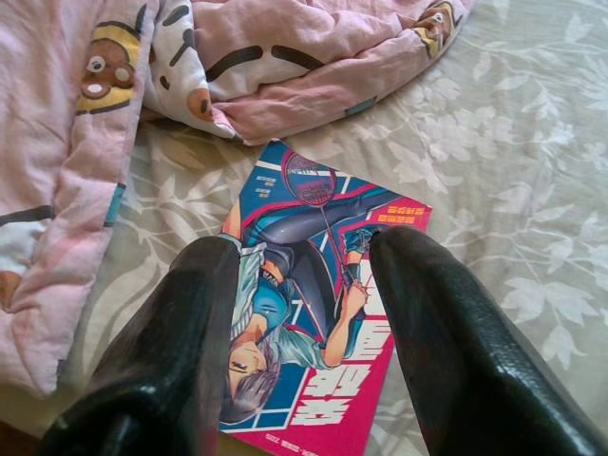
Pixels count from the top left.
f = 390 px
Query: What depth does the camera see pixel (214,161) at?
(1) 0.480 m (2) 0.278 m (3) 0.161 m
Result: 2
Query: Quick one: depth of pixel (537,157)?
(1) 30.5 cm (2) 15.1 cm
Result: 1
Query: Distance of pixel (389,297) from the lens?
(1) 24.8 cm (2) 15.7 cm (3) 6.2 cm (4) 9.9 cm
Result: 4
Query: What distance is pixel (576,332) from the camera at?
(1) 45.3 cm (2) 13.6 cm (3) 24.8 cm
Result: 3
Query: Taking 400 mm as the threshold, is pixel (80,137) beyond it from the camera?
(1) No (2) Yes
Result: 1
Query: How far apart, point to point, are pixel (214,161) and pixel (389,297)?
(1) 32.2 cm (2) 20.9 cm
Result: 2
